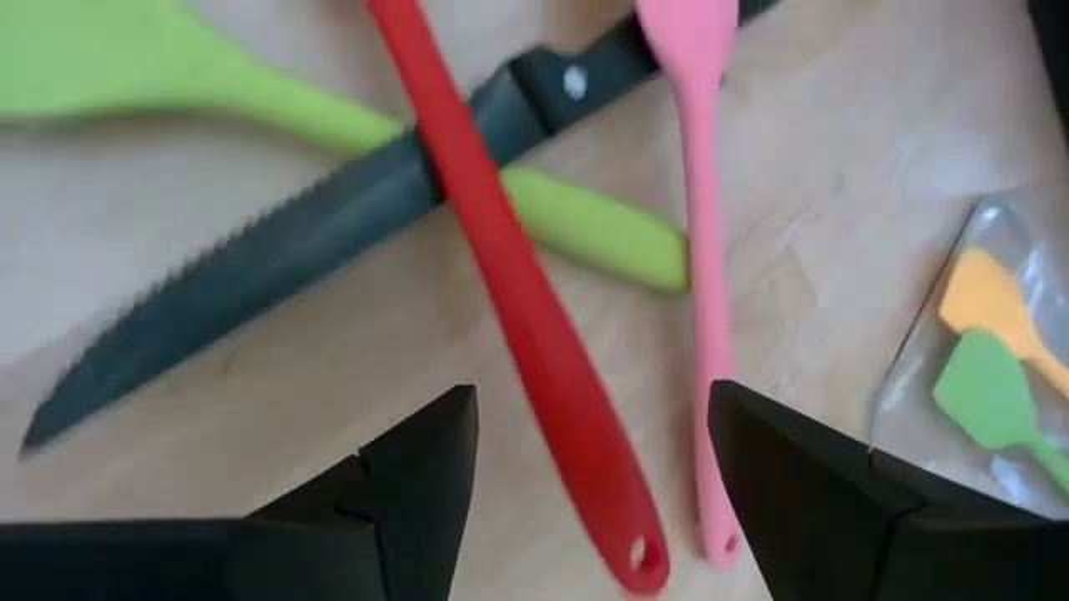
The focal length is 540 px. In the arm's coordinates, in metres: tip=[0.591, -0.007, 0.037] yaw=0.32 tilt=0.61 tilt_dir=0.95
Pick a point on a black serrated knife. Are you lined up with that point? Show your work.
Black serrated knife: pixel (286, 259)
Spot straight below the gripper: (589, 400)
Gap right in the image ≈ -0.054 m
Gap up in the image ≈ 0.027 m
Image right, in the arm's axes = (cos(yaw), sin(yaw)) = (cos(0.32), sin(0.32)) = (0.949, 0.315)
Image up, in the arm's axes = (-sin(yaw), cos(yaw)) = (-0.315, 0.949)
Move = gap right × image right + gap up × image up = -0.054 × (0.949, 0.315) + 0.027 × (-0.315, 0.949) = (-0.060, 0.009) m
Goal = tip + move = (0.591, -0.007) + (-0.060, 0.009) = (0.531, 0.002) m
Length of the move = √((-0.060)² + 0.009²) = 0.061 m
Lined up (within 0.02 m)? 0.061 ≥ 0.02, so no
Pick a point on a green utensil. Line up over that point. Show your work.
Green utensil: pixel (202, 75)
Spot straight below the gripper: (589, 400)
Gap right in the image ≈ -0.068 m
Gap up in the image ≈ 0.062 m
Image right, in the arm's axes = (cos(yaw), sin(yaw)) = (cos(0.32), sin(0.32)) = (0.949, 0.315)
Image up, in the arm's axes = (-sin(yaw), cos(yaw)) = (-0.315, 0.949)
Move = gap right × image right + gap up × image up = -0.068 × (0.949, 0.315) + 0.062 × (-0.315, 0.949) = (-0.084, 0.037) m
Goal = tip + move = (0.591, -0.007) + (-0.084, 0.037) = (0.507, 0.030) m
Length of the move = √((-0.084)² + 0.037²) = 0.092 m
Lined up already (within 0.02 m)? 0.092 ≥ 0.02, so no
